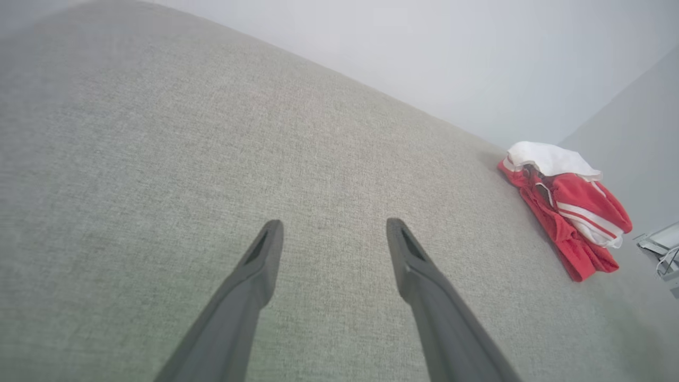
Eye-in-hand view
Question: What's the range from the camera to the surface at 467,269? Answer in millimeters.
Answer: 237 millimeters

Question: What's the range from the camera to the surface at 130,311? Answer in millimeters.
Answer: 131 millimeters

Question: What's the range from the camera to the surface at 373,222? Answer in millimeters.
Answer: 224 millimeters

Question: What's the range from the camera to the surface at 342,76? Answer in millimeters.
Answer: 393 millimeters

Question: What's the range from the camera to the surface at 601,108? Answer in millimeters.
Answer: 640 millimeters

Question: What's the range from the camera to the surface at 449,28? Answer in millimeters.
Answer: 512 millimeters

